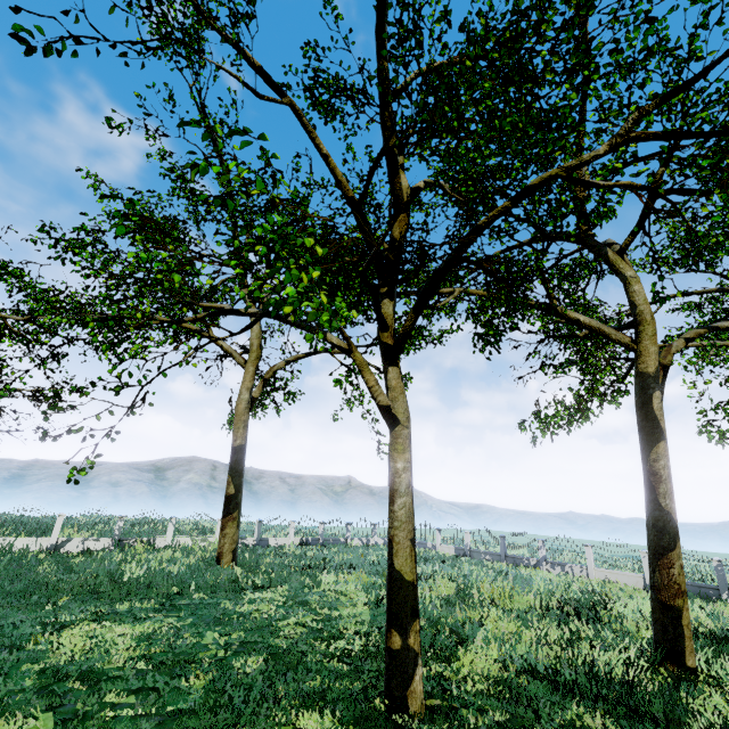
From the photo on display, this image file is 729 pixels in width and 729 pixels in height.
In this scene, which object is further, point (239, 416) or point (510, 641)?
point (239, 416)

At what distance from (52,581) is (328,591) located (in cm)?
1180

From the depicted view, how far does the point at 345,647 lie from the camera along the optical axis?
34.2 feet

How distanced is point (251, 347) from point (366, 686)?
19.2m

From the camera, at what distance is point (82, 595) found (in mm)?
13422

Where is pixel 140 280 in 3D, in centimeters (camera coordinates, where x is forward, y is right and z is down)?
(1386, -851, -318)

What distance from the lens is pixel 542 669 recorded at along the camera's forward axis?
30.2ft

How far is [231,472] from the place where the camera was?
69.4 ft

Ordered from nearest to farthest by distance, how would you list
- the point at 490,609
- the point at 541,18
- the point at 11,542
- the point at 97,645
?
the point at 541,18 < the point at 97,645 < the point at 490,609 < the point at 11,542

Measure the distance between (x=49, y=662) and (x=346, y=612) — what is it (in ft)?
28.9

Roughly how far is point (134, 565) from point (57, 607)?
473 cm

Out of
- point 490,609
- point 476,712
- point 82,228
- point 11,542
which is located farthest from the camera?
point 11,542

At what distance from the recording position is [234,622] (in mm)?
11445

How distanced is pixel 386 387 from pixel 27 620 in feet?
41.0

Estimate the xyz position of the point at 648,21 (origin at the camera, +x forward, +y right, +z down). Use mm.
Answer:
(6027, 4699, -5679)

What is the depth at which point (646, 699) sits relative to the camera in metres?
7.83

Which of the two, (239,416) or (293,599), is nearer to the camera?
(293,599)

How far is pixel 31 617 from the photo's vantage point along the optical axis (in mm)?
11000

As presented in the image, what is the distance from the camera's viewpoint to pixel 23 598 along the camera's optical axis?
12.7 metres

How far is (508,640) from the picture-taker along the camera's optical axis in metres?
11.1

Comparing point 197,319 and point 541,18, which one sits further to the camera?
point 197,319

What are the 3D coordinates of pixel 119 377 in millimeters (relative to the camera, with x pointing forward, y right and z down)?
(9922, -6682, 357)

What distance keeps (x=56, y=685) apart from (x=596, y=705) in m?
11.3
